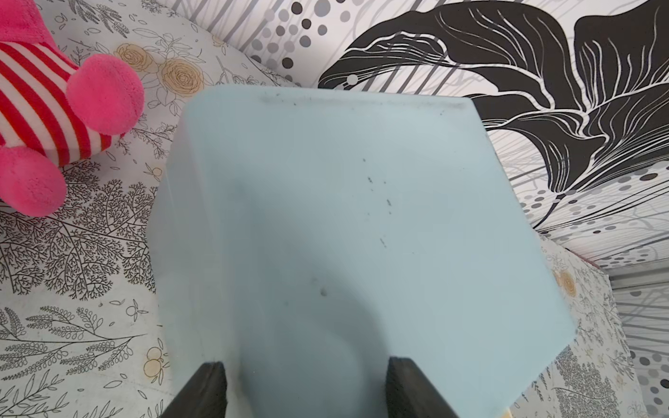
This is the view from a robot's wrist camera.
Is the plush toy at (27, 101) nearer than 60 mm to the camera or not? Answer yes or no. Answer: no
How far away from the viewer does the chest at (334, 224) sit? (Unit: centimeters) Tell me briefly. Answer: The chest at (334, 224) appears at a camera distance of 10.9 cm.
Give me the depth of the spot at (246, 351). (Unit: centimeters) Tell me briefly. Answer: From where the picture was taken, the spot at (246, 351) is about 8.7 cm away.
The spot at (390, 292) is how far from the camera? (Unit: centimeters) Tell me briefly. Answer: From the lens, the spot at (390, 292) is about 11.3 cm away.
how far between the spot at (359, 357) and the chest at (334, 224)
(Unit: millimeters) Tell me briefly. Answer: Going straight from the spot at (359, 357) to the chest at (334, 224) covers 38 mm.
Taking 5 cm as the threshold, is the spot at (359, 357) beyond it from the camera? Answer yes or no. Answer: yes
